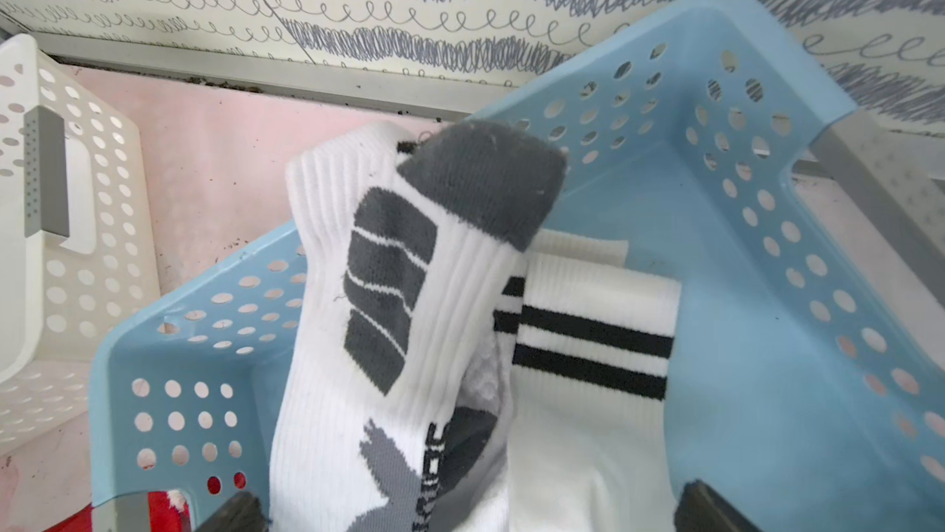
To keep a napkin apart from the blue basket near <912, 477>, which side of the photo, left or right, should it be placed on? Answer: Left
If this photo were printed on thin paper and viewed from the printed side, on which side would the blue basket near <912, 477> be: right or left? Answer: Right
